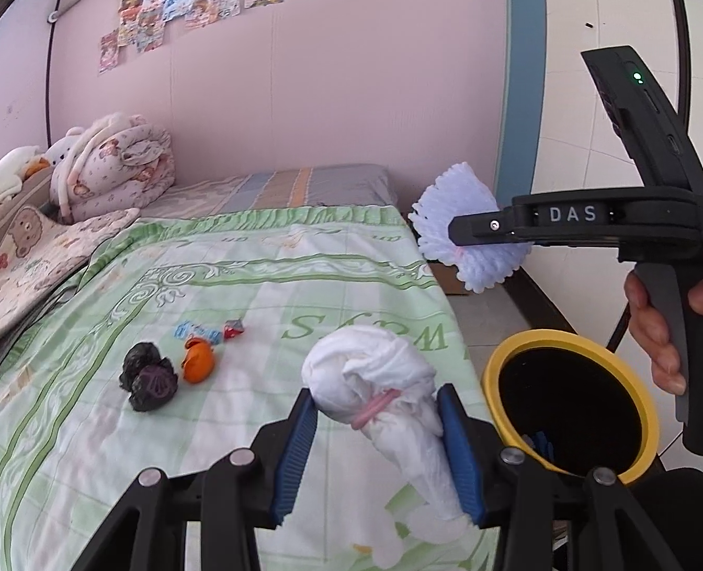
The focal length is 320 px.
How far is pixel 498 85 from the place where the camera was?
4.411 ft

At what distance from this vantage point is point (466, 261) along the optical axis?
0.196 meters

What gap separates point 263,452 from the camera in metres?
0.077

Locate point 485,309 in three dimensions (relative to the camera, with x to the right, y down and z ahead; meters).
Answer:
(0.631, 0.108, 1.427)

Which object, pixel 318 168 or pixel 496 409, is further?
pixel 318 168

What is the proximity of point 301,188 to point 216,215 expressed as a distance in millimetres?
378

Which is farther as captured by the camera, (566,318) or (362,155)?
(362,155)

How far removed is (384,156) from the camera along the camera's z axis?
1.598 meters

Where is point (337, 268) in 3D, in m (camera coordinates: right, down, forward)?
(-0.026, -0.031, 0.581)

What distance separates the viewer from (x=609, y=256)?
0.774m

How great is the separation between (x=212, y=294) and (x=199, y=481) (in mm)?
508

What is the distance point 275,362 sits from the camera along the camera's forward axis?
0.374 m

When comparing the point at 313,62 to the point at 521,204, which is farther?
the point at 313,62

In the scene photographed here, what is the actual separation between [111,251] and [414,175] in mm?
1453

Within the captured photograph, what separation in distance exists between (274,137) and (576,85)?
142.1 centimetres

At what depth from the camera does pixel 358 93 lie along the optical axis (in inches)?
56.25

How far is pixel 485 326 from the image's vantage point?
1.316m

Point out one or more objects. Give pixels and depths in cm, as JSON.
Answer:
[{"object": "green patterned quilt", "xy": [114, 432], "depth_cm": 26.8}, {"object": "yellow-rimmed trash bin", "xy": [568, 403], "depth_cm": 42.7}, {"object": "orange peel", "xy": [199, 363], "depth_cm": 34.2}, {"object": "black bag wad", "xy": [148, 380], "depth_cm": 29.5}]
